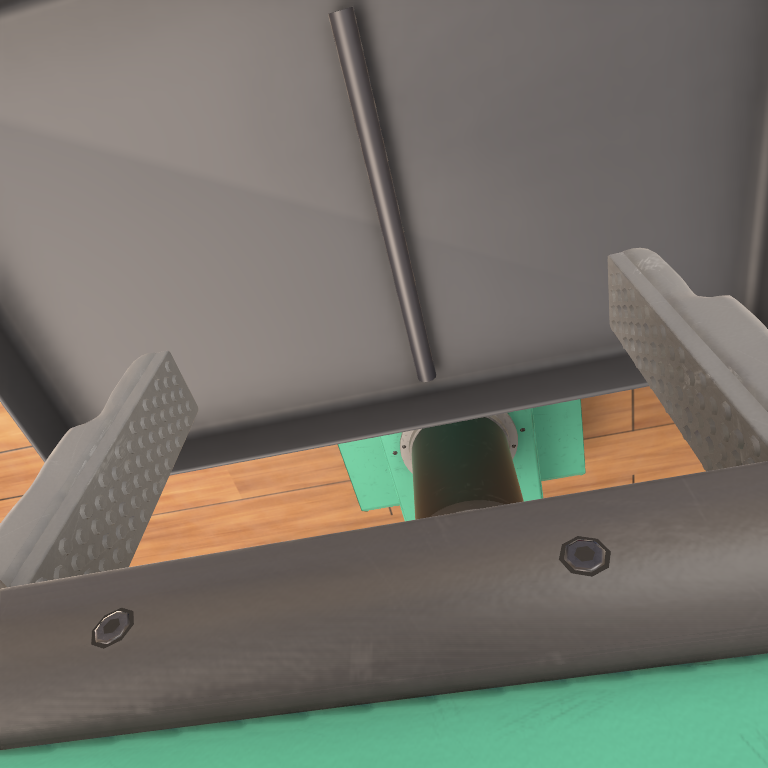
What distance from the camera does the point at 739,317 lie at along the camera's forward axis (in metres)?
0.10

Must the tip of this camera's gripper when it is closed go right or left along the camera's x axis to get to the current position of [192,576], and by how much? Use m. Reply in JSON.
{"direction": "left", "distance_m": 0.023}

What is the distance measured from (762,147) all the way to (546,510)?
0.883ft

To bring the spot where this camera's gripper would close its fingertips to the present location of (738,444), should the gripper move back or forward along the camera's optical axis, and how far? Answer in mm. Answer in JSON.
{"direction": "back", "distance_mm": 64}

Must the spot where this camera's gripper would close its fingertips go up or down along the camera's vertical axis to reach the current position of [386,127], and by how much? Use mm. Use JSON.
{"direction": "up", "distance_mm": 98}

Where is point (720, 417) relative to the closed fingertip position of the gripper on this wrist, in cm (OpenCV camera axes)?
(5.3, 1.7, -5.8)

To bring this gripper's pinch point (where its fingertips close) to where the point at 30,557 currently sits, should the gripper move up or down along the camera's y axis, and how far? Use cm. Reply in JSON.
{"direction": "down", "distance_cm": 4.1}

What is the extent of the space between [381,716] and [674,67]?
0.897 ft

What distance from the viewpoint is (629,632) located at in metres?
0.05

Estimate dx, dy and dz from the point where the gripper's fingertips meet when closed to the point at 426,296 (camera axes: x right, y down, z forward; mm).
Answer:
(21, -32, 144)

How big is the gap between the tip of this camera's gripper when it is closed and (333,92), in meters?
0.14

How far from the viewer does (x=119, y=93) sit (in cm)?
24.6

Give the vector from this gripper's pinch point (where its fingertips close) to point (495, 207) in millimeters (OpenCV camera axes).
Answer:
(51, -69, 120)

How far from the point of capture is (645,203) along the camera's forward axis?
0.888ft

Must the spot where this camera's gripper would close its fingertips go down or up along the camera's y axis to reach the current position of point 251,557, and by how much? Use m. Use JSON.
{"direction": "down", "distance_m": 0.032}

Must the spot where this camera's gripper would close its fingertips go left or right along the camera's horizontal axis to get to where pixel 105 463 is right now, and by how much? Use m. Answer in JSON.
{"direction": "left", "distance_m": 0.056}

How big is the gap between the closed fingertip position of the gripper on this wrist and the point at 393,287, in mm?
146

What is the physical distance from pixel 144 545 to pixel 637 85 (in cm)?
152.7

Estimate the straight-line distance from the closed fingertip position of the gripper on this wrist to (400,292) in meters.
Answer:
0.14

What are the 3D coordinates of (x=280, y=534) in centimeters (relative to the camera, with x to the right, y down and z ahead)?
(-25.6, 37.3, 146.7)
